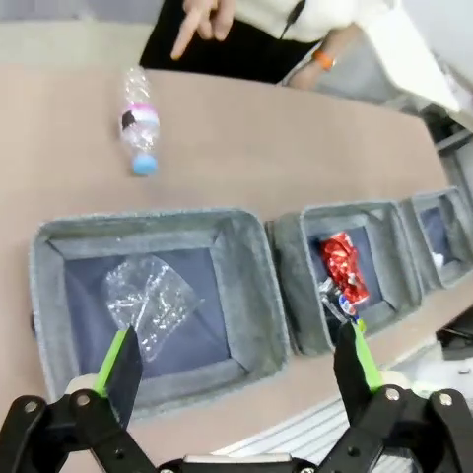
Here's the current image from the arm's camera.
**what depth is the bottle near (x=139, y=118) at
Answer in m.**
~0.461 m.

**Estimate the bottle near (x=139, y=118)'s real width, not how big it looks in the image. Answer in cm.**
~5.4 cm.

